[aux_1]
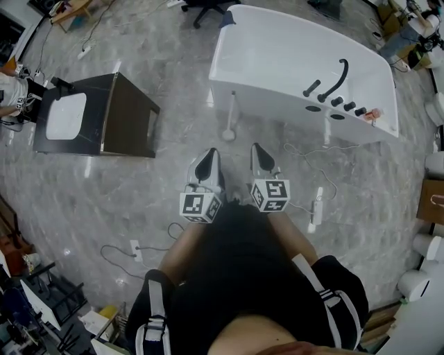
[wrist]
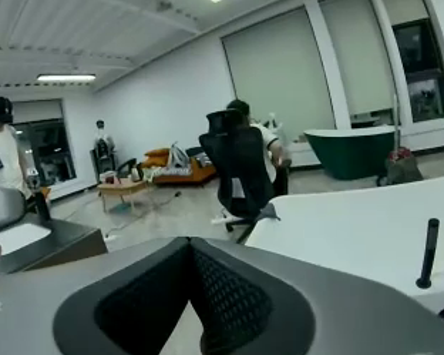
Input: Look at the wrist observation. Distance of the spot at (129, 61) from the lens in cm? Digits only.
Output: 380
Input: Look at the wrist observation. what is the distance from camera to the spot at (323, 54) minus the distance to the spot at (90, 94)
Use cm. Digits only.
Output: -193
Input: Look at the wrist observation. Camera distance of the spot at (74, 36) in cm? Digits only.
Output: 226
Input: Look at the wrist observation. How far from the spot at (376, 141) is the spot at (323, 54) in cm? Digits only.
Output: 146
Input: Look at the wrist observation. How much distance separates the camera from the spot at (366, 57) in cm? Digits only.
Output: 254
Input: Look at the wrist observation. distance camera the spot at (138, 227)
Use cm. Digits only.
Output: 250
